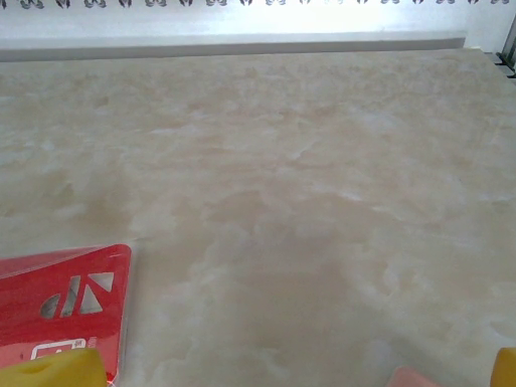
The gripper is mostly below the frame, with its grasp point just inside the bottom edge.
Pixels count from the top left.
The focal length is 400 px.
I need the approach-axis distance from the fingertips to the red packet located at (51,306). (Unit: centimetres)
Approx. 8.2 cm.
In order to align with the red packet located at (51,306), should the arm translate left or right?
I'd say left.
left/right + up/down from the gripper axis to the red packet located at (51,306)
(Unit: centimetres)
It's 11.8 cm left and 4.6 cm down.
